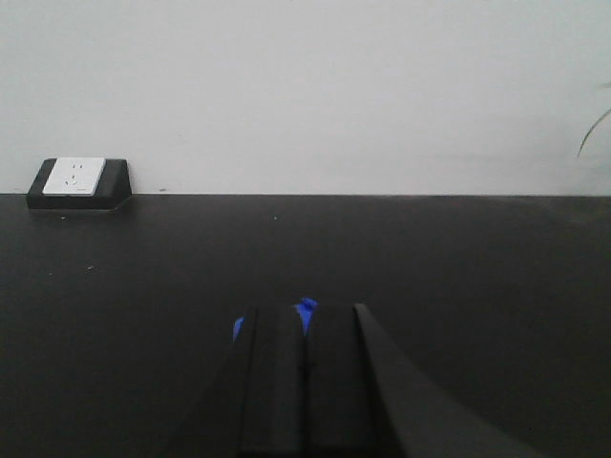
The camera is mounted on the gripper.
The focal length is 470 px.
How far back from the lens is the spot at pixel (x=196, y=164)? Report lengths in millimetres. 869 millimetres
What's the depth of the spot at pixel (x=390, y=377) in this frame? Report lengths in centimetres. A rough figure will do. 9 centimetres
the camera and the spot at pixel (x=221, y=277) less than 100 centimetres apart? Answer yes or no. yes
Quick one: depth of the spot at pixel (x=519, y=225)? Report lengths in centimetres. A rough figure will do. 75 centimetres
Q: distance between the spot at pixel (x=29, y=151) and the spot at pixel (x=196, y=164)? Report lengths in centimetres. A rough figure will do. 30 centimetres
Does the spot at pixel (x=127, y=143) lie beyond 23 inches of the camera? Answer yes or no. yes
